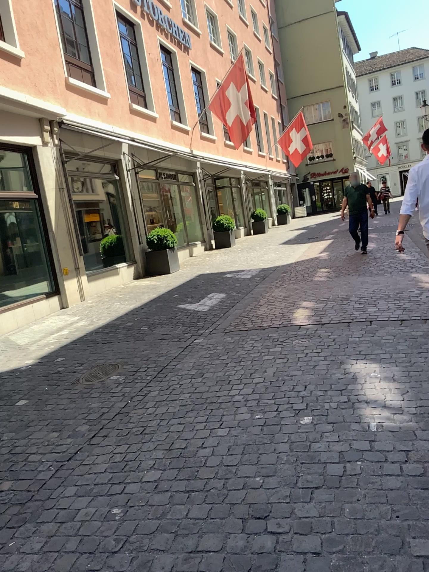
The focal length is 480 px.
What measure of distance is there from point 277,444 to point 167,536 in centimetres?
82

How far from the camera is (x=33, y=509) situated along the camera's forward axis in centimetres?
240

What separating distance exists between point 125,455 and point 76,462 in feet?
0.99

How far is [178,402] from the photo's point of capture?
3.45 metres

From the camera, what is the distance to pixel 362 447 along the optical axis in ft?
8.00

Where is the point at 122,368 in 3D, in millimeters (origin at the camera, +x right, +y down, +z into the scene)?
(-863, 788, 4465)

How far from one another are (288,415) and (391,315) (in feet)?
8.06

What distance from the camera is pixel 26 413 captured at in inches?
146

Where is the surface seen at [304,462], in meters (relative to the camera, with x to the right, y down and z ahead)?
(0.44, 0.88, 2.37)

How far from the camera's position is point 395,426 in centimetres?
261

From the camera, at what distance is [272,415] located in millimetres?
2957

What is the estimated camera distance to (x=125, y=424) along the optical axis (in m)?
3.22

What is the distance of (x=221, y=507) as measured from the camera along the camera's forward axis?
212 cm

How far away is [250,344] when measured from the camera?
4.63 m

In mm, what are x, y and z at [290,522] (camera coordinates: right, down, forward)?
(305, 968, 1940)

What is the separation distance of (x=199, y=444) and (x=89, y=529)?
79cm
